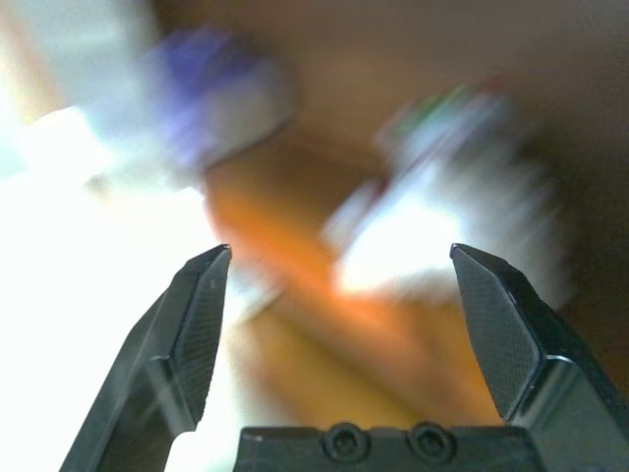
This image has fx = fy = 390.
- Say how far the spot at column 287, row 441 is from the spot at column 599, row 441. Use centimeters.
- ~5 cm
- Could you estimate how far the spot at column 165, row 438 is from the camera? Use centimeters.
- ~7 cm
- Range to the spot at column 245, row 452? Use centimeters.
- ~6 cm
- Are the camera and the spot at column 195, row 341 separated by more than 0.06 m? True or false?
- true
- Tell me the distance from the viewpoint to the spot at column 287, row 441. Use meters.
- ~0.06 m
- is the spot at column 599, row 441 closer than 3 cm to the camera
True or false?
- false
